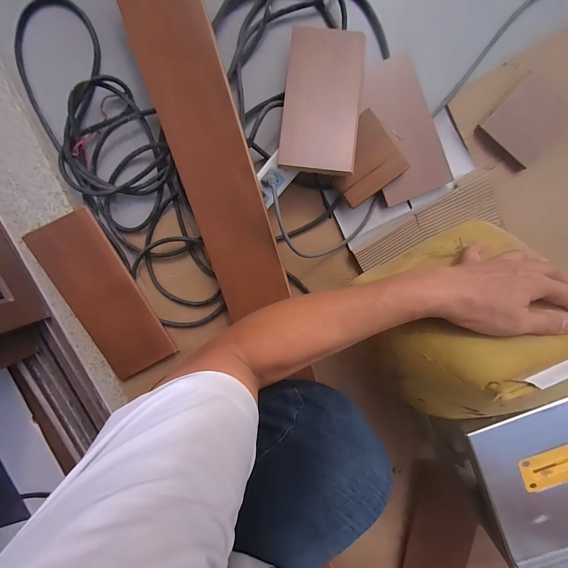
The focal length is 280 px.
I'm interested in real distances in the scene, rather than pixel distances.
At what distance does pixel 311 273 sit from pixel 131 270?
0.365m

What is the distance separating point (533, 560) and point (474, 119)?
679 millimetres

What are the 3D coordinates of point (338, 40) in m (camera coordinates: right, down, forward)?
(0.091, -0.406, 0.468)

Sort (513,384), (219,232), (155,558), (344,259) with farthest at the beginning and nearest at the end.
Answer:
(344,259)
(219,232)
(513,384)
(155,558)

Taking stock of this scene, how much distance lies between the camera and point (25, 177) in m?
0.553

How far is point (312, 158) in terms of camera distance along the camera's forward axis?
1.532 feet

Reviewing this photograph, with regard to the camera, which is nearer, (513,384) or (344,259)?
(513,384)

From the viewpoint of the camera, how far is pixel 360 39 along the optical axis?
46.9 centimetres

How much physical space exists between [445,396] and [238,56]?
24.31 inches

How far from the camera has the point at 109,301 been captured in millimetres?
550

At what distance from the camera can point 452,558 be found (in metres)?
0.628

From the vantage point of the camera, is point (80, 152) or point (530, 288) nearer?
point (530, 288)

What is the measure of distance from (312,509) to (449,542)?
633 mm

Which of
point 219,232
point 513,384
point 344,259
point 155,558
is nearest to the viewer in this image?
point 155,558

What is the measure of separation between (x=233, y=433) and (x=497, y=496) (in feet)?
1.197

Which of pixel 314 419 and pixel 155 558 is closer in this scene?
pixel 155 558

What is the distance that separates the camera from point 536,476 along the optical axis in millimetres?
337

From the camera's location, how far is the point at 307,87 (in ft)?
1.537

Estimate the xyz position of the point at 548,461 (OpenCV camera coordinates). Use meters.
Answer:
(0.316, 0.213, 0.336)

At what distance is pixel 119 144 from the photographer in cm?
54.5

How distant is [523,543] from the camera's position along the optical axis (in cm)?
35.8

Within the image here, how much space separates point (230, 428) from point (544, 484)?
1.315 ft

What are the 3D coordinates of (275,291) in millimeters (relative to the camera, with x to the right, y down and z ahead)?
(-16, 15, 522)
